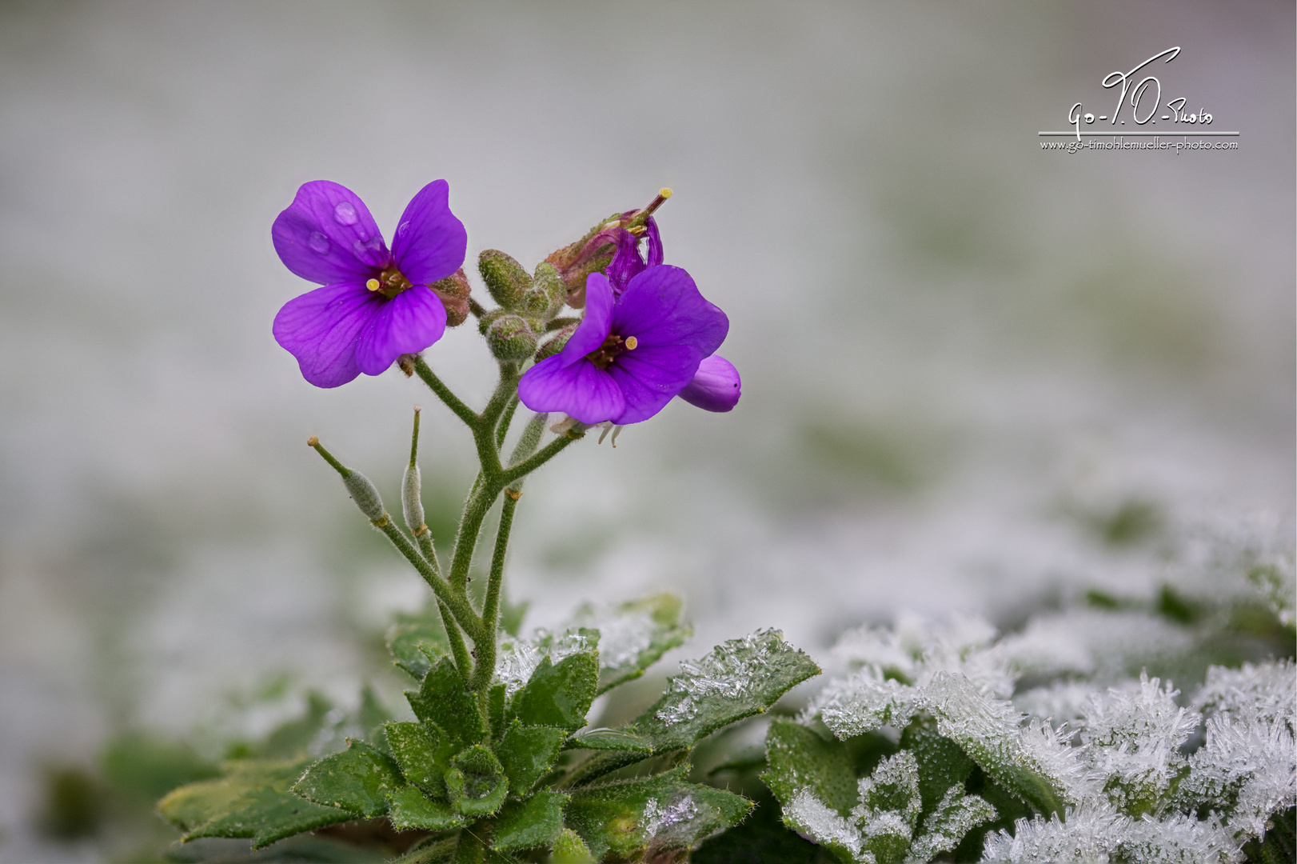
Set the gripper width for the green leaf near column 246, row 805: how wide is it?
0.009 m
What's the distance from my viewpoint to the green leaf near column 246, row 805?
0.121 m
